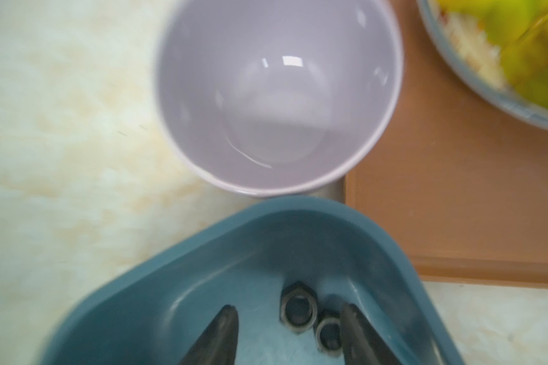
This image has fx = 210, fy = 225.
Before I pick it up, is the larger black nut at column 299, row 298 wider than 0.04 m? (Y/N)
N
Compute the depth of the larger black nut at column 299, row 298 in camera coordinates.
Around 0.138 m.
